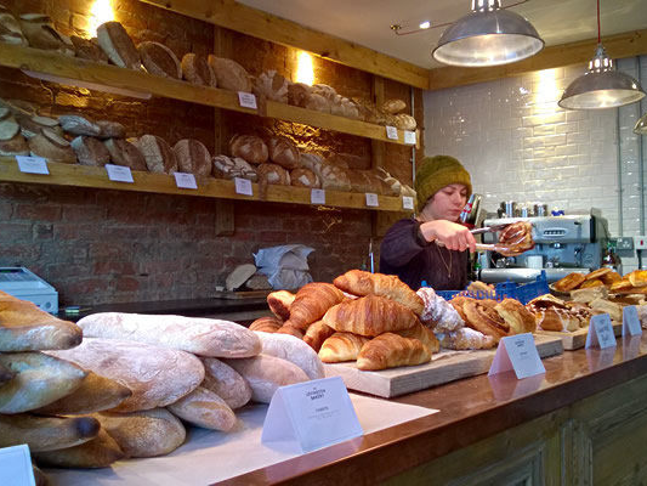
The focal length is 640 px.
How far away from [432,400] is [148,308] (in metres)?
2.58

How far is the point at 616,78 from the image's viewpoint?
10.3 ft

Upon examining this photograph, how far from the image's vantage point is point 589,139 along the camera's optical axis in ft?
18.2

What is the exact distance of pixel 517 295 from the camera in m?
2.13

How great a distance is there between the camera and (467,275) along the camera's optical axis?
12.4 feet

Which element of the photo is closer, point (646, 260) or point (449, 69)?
point (646, 260)

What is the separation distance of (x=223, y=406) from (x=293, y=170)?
354cm

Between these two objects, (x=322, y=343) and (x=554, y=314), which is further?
(x=554, y=314)

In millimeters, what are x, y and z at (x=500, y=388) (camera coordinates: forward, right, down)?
(1330, 370, 303)

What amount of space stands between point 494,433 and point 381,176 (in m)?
4.11

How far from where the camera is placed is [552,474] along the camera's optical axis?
1381 mm

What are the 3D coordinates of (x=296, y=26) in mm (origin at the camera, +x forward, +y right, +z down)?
(4859, -204, -1652)

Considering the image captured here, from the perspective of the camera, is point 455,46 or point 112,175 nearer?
point 455,46

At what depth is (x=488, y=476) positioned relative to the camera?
1.18 m

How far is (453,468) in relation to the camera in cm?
108

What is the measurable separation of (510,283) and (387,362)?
0.99 m

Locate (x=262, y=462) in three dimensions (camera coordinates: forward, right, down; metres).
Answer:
(0.82, -0.08, 0.28)

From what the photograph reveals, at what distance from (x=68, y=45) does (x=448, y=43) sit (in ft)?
6.34

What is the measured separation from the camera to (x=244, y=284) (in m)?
4.21

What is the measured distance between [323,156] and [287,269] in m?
1.28

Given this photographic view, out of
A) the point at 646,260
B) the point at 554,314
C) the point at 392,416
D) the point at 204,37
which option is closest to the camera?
the point at 392,416

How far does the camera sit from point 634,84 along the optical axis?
10.4ft

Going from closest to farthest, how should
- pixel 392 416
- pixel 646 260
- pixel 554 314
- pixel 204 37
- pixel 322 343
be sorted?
pixel 392 416
pixel 322 343
pixel 554 314
pixel 204 37
pixel 646 260
